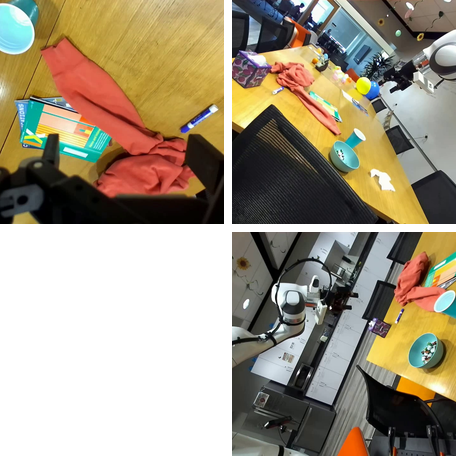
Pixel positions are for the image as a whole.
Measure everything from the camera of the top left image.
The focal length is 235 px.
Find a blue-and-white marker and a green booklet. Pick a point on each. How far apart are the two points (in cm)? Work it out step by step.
Blue-and-white marker: pixel (199, 119), depth ~ 68.1 cm
Green booklet: pixel (63, 132), depth ~ 75.1 cm
Gap across the image ~ 40.0 cm
Depth gap = 75.1 - 68.1 = 7.0 cm
Total distance = sqrt(gap across the image**2 + depth gap**2) = sqrt(40.0**2 + 7.0**2) = 40.6 cm
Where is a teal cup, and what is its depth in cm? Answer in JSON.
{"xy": [10, 28], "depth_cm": 47.8}
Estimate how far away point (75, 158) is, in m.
0.862
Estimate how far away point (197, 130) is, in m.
0.726
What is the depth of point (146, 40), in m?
0.551
